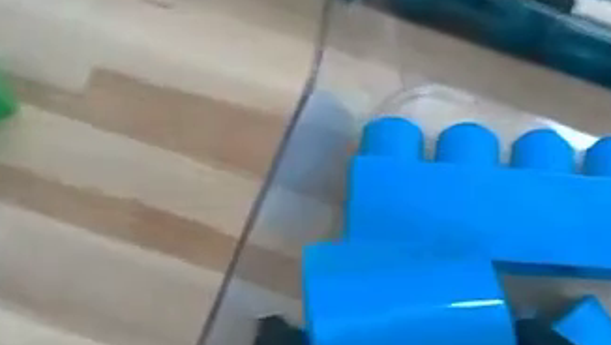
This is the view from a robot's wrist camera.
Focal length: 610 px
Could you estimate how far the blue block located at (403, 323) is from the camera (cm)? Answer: 8.2 cm
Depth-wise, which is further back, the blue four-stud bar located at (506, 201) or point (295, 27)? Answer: point (295, 27)
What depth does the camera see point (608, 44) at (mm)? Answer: 268 mm
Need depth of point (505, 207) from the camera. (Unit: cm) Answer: 23.4 cm
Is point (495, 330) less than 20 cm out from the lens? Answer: yes
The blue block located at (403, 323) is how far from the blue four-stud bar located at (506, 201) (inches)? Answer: 6.6 in
